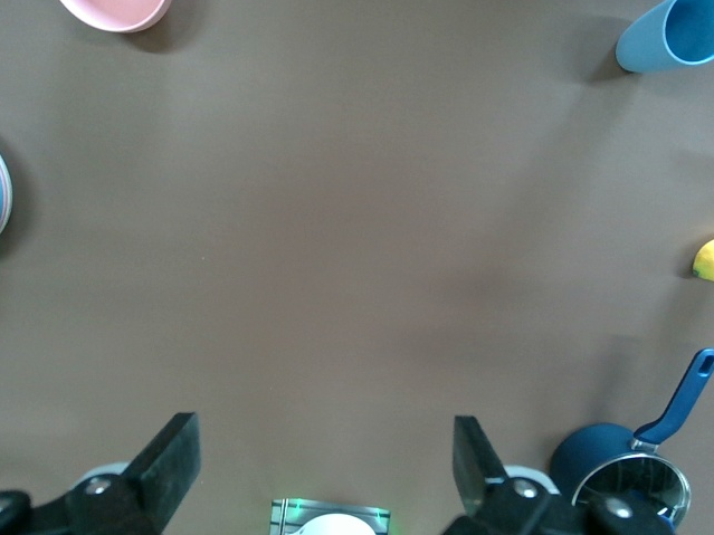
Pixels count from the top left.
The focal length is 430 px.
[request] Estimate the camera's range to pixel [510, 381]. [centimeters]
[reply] 65.1 centimeters
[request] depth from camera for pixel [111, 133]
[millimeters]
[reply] 556 millimeters
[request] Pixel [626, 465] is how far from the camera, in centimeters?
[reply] 61.2 centimeters
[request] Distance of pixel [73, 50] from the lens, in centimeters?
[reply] 53.2 centimeters
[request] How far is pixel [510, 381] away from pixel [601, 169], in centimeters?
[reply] 32.9 centimeters
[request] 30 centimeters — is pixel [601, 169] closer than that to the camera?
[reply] no
